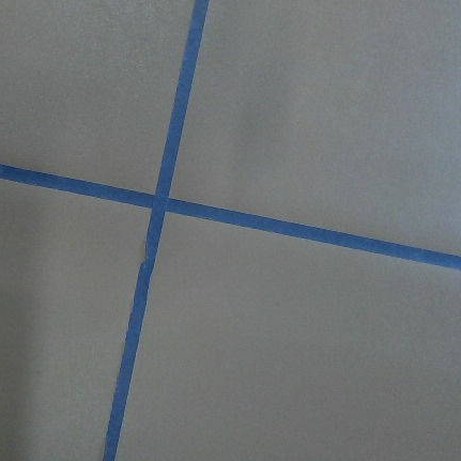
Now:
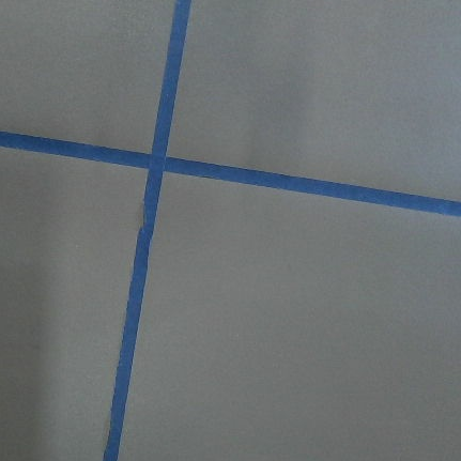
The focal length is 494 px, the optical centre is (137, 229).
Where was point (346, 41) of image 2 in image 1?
[335, 101]
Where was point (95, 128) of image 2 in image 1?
[104, 169]
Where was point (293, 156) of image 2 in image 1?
[284, 203]
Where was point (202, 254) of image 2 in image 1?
[198, 289]
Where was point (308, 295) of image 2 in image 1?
[294, 332]
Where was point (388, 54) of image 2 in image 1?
[373, 114]
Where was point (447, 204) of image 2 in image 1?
[422, 253]
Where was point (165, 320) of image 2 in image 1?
[161, 350]
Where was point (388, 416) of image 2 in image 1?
[364, 447]
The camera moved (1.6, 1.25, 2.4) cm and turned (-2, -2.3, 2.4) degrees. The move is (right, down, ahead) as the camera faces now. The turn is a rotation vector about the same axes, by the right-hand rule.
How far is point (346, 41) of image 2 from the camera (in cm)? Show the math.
Same point in image 1: (335, 101)
Lens distortion: small
Corrected for the turn = (335, 101) rotated by (2, 2.3, -2.4) degrees = (354, 71)
Disparity in y = 71 - 41 = 30 px
Pixels from centre = 71 - 229 = -158 px
Depth = (focal length · move down - pixels from centre · move ahead) / disparity = (494 · 1.25 - (-158) · 2.4) / 30 = (617.5 - (-379.2)) / 30 = 996.7 / 30 = 33.2 cm
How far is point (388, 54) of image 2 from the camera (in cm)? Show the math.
Same point in image 1: (373, 114)
Lens distortion: small
Corrected for the turn = (373, 114) rotated by (2, 2.3, -2.4) degrees = (395, 83)
Disparity in y = 83 - 54 = 29 px
Pixels from centre = 83 - 229 = -146 px
Depth = (focal length · move down - pixels from centre · move ahead) / disparity = (494 · 1.25 - (-146) · 2.4) / 29 = (617.5 - (-350.4)) / 29 = 967.9 / 29 = 33.4 cm
